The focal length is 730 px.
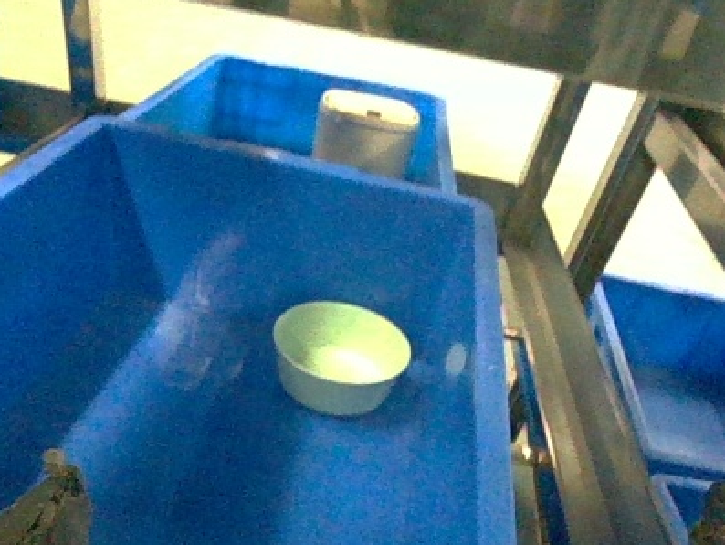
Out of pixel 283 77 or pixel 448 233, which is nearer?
pixel 448 233

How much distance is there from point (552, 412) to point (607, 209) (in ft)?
1.259

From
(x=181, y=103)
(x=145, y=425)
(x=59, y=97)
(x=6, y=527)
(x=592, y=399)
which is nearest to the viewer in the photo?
(x=6, y=527)

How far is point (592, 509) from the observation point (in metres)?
0.597

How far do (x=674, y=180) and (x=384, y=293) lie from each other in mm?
383

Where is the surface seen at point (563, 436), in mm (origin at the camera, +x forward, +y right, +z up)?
(680, 187, -153)

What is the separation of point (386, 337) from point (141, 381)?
8.46 inches

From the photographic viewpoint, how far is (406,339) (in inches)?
25.24

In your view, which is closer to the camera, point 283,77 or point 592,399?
point 592,399

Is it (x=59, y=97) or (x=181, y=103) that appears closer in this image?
(x=181, y=103)

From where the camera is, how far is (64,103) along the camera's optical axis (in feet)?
3.466

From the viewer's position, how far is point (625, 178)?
96.0cm

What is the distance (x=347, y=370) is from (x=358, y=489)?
13.8cm

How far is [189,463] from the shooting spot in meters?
0.530

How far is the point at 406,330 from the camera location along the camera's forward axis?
676 mm

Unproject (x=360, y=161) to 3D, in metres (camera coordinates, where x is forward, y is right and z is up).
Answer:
(0.924, -0.003, 0.136)

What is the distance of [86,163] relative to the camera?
1.973ft

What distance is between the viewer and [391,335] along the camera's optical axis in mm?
649

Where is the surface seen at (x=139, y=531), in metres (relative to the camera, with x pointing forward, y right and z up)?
(0.469, -0.149, -0.173)

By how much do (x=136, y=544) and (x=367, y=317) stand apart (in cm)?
28.8

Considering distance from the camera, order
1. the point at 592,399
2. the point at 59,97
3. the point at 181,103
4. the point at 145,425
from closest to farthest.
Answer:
the point at 145,425, the point at 592,399, the point at 181,103, the point at 59,97

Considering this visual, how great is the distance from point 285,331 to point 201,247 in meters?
0.118

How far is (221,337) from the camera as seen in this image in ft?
2.198
